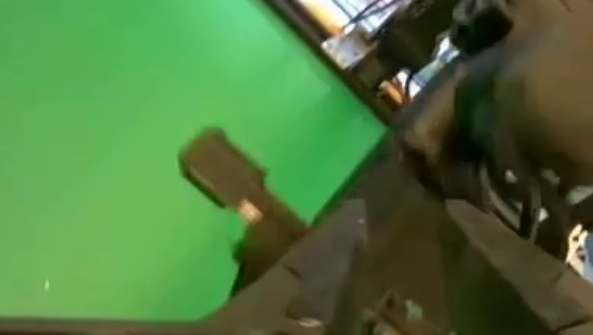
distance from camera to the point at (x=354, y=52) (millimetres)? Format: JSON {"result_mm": 776}
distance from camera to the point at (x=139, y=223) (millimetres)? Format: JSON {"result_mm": 384}
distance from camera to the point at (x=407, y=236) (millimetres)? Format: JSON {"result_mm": 207}
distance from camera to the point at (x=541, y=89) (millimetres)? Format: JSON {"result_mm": 175}
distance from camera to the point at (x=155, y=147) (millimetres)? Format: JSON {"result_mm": 438}
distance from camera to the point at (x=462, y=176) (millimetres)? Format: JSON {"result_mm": 206}
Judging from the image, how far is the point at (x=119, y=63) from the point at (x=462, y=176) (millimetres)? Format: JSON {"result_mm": 362}
